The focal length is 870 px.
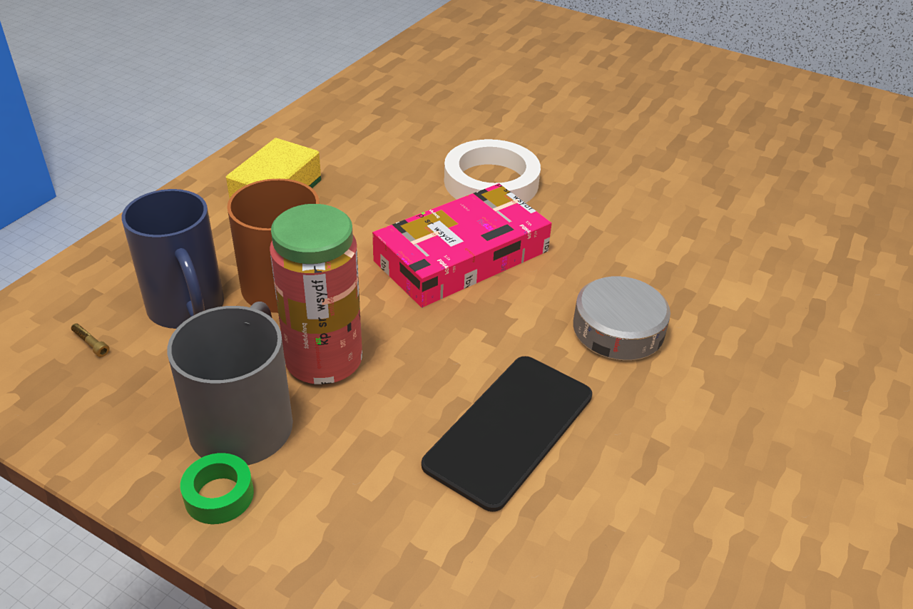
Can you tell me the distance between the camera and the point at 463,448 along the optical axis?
0.69 meters

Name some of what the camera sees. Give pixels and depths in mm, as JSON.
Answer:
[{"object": "jar", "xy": [317, 292], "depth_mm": 675}, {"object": "mug", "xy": [173, 255], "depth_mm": 742}]

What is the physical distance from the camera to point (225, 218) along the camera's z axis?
3.034 ft

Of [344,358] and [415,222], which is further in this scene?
[415,222]

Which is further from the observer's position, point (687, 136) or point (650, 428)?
point (687, 136)

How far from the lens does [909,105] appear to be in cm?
117.2

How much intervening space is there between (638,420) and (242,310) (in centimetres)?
33.7

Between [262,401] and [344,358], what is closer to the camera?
[262,401]

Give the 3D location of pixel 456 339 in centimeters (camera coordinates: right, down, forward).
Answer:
(0.0, 3.2, 79.8)

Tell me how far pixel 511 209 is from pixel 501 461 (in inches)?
11.96

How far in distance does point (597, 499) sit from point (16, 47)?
2.83 metres

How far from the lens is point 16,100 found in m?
2.01

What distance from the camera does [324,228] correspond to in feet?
2.20

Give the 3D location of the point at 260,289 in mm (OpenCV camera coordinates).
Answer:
(-180, -13, 800)

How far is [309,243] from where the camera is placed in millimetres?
656

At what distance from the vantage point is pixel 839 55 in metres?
2.68

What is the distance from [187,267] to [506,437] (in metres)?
0.30

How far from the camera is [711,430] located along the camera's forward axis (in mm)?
727
